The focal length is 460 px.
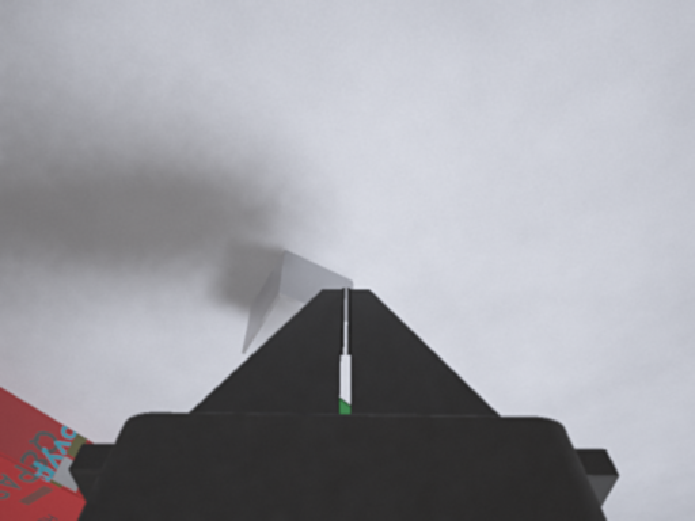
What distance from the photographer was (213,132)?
0.154m

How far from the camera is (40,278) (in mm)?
181

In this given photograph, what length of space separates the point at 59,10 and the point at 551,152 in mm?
163

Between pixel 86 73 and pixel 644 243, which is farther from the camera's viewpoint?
pixel 644 243

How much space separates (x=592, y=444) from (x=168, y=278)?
237 millimetres

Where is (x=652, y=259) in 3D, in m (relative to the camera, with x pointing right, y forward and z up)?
(0.126, 0.190, 0.000)

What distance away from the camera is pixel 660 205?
17.6cm

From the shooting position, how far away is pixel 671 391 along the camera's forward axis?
0.233 meters

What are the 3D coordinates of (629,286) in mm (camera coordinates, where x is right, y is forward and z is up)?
(120, 196, -11)

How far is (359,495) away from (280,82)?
0.414 feet

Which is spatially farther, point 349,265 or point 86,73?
point 349,265

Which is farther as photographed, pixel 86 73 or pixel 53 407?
pixel 53 407

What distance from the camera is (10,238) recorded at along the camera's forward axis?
0.171 metres

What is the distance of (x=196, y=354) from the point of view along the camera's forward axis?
0.205 m

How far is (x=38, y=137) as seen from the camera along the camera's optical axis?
152mm

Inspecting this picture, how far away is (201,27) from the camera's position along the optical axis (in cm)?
13.8

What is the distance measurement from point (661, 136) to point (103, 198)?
19.9 centimetres
